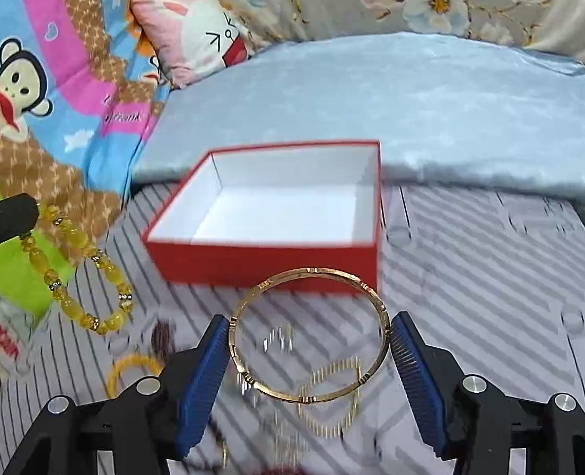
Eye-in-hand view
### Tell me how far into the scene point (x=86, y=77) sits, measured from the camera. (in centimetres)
approximately 57.5 cm

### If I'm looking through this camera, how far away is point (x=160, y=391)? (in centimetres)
approximately 7.0 cm

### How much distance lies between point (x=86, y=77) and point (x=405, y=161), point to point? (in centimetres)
approximately 69.6 cm

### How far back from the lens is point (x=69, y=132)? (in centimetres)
approximately 50.7 cm

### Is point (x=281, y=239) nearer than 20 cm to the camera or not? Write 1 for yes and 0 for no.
0

